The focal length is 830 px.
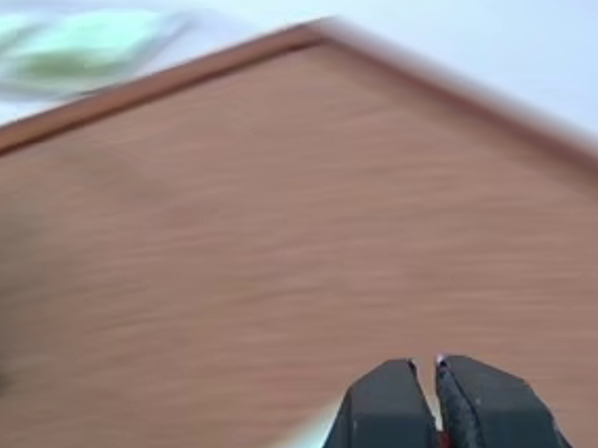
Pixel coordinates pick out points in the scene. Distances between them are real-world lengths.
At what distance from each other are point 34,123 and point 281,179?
0.109 m

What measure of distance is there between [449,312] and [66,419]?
10.3cm

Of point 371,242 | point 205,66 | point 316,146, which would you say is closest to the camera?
point 371,242

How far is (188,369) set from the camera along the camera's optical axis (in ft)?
0.698

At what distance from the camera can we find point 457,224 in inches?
10.13

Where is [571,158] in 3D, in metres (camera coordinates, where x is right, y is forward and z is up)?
(0.094, 0.285, 0.022)

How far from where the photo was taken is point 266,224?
0.265 metres

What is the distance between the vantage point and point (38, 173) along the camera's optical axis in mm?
303

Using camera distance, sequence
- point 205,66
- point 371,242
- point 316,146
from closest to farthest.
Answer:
point 371,242 < point 316,146 < point 205,66

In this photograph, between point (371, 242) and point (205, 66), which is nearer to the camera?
point (371, 242)

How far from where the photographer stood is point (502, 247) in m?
0.246

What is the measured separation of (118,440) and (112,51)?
260 mm

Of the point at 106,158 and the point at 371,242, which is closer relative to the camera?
the point at 371,242

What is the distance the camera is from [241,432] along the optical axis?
194 mm

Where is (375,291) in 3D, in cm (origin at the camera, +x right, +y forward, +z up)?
(2.2, 23.3, -1.9)

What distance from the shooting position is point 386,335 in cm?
21.8

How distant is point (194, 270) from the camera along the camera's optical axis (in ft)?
0.811

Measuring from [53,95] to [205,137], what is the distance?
0.099 metres

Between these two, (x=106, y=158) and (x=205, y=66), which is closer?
(x=106, y=158)

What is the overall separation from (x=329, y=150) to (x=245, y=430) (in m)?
0.133

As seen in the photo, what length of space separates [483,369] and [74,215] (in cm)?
21.2

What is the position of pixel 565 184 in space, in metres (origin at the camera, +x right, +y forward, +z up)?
(0.088, 0.273, 0.013)

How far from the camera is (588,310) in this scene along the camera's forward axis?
219 millimetres
